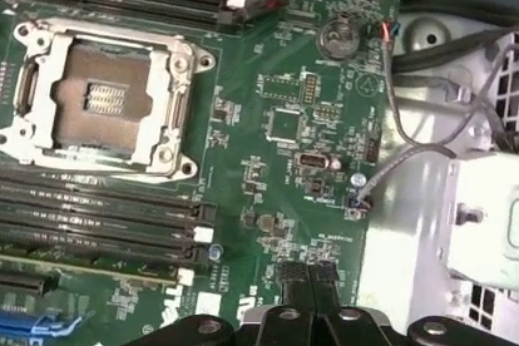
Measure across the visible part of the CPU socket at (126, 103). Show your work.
Physical size ≈ 8.6 cm
Edge pixels: (17, 87), (186, 113)
Size in the image = √((186 − 17)² + (113 − 87)²) = 171 px
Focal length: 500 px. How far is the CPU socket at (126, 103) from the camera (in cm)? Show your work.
Depth = focal length × physical size ÷ size in the image = 500 × 8.6 ÷ 171 = 25.1 cm
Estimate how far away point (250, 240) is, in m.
0.252
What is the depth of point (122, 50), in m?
0.253
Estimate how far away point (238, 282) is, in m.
0.250
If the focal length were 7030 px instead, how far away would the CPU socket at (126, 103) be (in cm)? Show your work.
Depth = focal length × physical size ÷ size in the image = 7030 × 8.6 ÷ 171 = 353.6 cm
